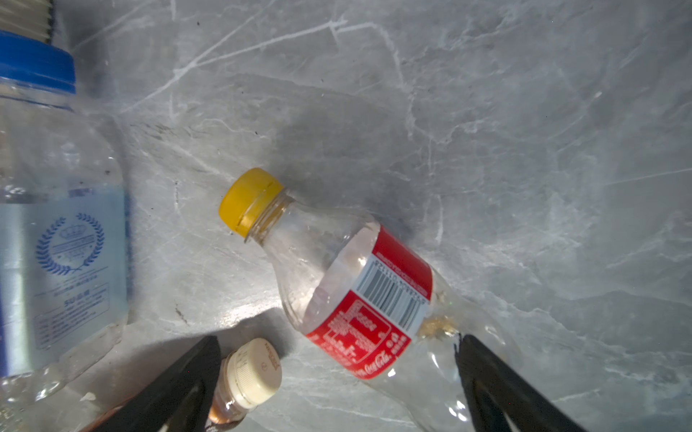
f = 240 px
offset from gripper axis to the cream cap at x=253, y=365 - left 4.7 cm, down 5.2 cm
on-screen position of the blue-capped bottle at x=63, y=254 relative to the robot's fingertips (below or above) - above
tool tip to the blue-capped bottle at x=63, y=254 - 14.2 cm
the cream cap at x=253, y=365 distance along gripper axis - 2.7 cm
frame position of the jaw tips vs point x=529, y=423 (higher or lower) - higher
